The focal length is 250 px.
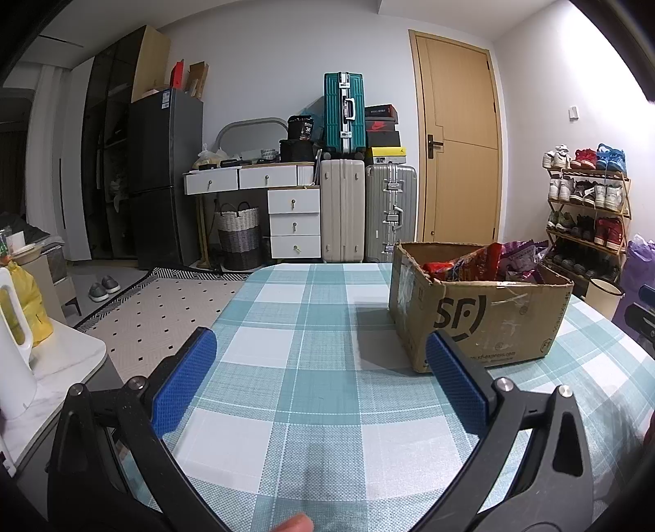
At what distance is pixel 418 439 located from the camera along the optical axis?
151 mm

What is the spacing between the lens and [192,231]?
180.9 cm

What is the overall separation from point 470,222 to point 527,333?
90.86 inches

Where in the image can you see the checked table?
(311, 327)

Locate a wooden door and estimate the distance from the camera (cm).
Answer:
(455, 156), 192.7 cm

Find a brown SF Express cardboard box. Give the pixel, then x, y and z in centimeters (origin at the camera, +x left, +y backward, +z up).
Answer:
(483, 319), at (-15.3, -19.6, -6.0)

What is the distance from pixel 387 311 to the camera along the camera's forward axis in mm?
360

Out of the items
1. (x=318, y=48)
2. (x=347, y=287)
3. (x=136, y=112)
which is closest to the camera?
(x=347, y=287)

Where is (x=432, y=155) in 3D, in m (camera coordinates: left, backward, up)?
(-0.976, -1.938, 0.884)

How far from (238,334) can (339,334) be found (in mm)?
131

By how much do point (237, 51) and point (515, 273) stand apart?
2588mm

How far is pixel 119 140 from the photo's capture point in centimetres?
149.0

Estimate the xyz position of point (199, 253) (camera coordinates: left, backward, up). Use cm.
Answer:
(100.1, -191.0, 1.9)

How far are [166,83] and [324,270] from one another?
253.9 centimetres

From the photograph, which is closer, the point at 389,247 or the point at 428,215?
the point at 389,247

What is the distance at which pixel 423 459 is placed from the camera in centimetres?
13.2

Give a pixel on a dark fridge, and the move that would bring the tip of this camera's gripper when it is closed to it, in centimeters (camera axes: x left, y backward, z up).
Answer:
(164, 176), offset (114.8, -139.3, 61.9)

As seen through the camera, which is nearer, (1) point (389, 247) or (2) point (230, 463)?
(2) point (230, 463)

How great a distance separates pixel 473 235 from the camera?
84.36 inches

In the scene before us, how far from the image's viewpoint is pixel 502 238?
212.2 centimetres

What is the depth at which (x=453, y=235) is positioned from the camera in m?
2.150
